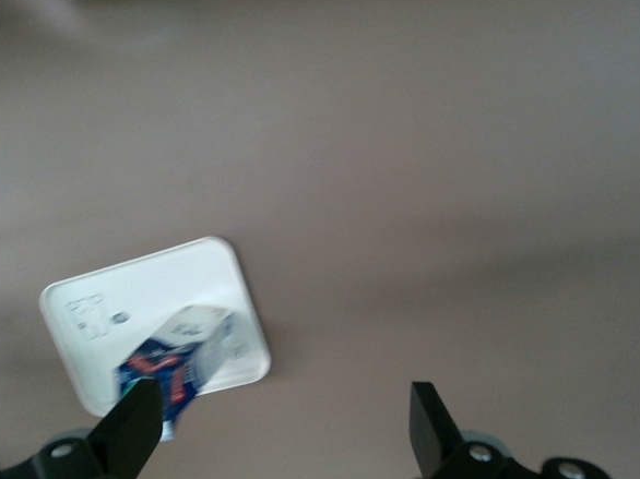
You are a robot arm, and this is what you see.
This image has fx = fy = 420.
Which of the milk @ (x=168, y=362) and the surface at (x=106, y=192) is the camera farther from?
the surface at (x=106, y=192)
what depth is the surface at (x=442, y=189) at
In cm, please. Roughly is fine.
54 centimetres
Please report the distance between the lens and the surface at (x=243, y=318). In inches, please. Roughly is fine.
24 inches
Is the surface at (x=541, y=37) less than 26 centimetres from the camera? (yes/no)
no
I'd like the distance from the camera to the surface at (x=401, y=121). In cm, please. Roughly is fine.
53 centimetres
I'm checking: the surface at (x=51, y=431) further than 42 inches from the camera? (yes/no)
no
